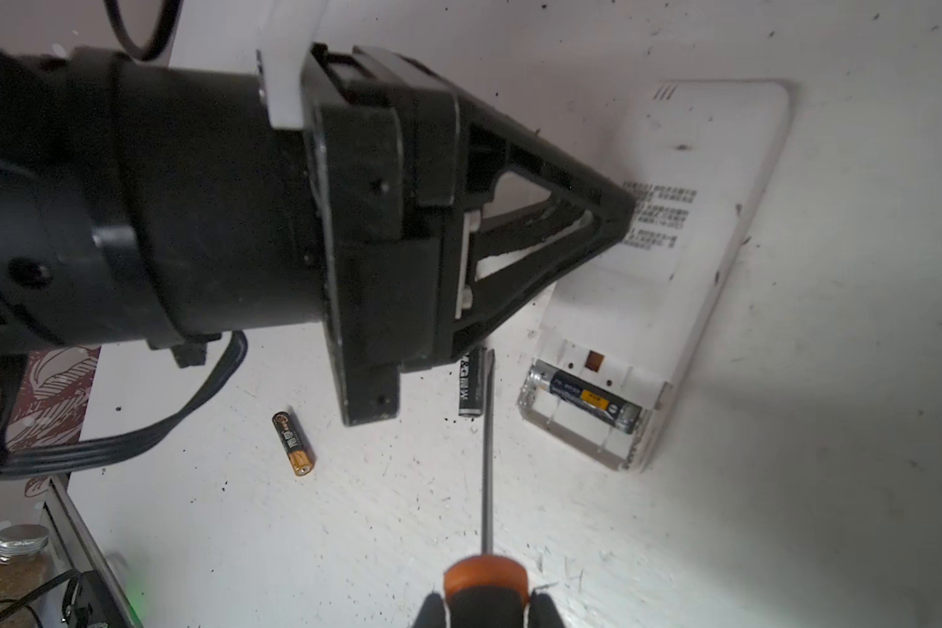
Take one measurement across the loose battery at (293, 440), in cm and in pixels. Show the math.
True span ≈ 4.3 cm
Edge pixels: (281, 411), (308, 474)
Span in the image = √((308 - 281)² + (474 - 411)²) = 69 px
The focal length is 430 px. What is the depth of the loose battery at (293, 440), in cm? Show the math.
Depth = focal length · true span / span in the image = 430 · 4.3 / 69 = 26.8 cm
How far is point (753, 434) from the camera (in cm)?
13.5
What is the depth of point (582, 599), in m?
0.159
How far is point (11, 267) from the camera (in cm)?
7.9
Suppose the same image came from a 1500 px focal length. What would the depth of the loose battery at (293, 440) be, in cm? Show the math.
Depth = focal length · true span / span in the image = 1500 · 4.3 / 69 = 93.5 cm
